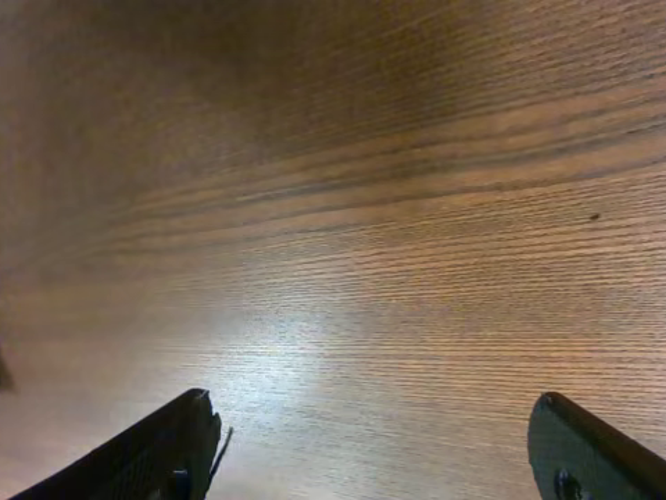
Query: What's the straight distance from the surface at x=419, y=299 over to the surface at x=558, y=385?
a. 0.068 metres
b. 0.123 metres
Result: a.
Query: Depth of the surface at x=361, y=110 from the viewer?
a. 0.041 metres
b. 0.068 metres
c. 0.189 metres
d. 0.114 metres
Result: c.
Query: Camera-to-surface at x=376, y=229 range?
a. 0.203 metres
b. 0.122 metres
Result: a.
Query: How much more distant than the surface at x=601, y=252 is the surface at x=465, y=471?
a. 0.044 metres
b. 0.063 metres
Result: b.
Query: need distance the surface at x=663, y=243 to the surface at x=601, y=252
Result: 0.019 metres.
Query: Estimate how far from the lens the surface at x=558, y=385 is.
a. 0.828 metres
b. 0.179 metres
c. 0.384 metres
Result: b.
